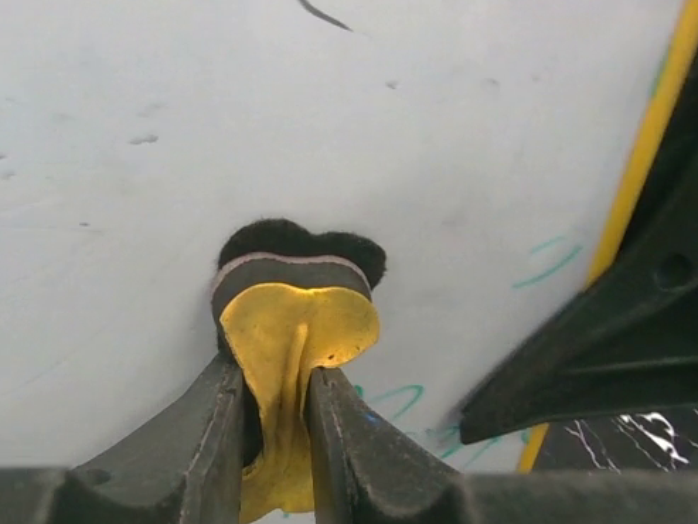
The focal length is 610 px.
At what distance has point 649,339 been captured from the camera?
0.598ft

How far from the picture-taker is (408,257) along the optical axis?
0.488ft

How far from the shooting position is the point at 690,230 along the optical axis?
154 millimetres

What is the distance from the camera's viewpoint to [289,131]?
0.118m

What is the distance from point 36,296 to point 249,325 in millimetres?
45

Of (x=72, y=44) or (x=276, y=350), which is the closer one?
(x=72, y=44)

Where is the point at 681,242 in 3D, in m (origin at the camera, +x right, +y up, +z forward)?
(0.080, 0.004, 0.156)

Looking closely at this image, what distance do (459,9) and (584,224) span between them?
71mm

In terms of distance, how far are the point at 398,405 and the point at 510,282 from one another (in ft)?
0.163

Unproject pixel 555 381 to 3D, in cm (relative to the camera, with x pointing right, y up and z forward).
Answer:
(6.1, -3.6, 18.8)

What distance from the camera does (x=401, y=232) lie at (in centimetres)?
14.3

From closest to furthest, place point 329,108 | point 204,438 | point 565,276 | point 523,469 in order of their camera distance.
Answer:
point 204,438, point 329,108, point 565,276, point 523,469

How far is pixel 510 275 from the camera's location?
0.165 m

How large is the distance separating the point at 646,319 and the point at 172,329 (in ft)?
0.432

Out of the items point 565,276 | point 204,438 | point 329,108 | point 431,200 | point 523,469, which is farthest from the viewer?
point 523,469

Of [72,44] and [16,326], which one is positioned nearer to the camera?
[72,44]

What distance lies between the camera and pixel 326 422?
0.098 m

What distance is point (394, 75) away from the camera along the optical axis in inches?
4.68

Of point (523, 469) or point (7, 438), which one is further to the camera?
point (523, 469)

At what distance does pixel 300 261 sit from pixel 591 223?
79 mm

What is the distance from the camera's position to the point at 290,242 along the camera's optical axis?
13.2 centimetres

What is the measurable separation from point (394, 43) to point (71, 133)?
0.060m

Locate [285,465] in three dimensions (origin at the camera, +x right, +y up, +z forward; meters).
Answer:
(-0.015, -0.047, 0.139)
